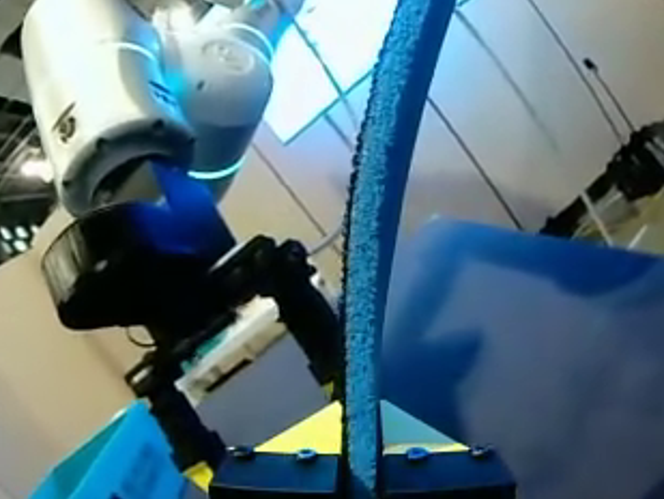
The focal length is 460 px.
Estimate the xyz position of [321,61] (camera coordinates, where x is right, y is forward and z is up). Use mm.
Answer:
(-47, 1588, 696)

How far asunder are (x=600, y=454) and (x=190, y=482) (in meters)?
0.605

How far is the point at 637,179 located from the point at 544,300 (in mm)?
1939

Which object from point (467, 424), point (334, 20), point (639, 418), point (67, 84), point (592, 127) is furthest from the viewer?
point (592, 127)

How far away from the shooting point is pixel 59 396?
2.102m

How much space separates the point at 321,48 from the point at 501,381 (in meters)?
1.501

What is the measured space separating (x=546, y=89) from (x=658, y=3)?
1.009m

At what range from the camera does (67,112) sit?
11.03 inches

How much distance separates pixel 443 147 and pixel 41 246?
2.528 m

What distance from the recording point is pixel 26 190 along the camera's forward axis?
5.265m

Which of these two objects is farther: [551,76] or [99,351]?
[99,351]

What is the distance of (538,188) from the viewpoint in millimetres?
2108

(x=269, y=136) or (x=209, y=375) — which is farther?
(x=269, y=136)

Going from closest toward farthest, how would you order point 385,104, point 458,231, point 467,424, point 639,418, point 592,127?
point 385,104 < point 639,418 < point 467,424 < point 458,231 < point 592,127

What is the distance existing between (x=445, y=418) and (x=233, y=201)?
6.747 feet

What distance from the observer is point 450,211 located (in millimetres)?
2157

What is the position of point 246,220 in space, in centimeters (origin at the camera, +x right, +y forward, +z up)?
(-44.4, 231.7, 14.7)

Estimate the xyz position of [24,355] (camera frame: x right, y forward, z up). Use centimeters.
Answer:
(-172.7, 207.5, -60.7)

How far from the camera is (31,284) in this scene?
240.2 cm

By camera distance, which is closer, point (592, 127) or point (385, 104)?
point (385, 104)

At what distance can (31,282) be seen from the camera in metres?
2.415

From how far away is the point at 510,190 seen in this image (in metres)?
2.116

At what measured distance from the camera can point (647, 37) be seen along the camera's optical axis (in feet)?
6.227
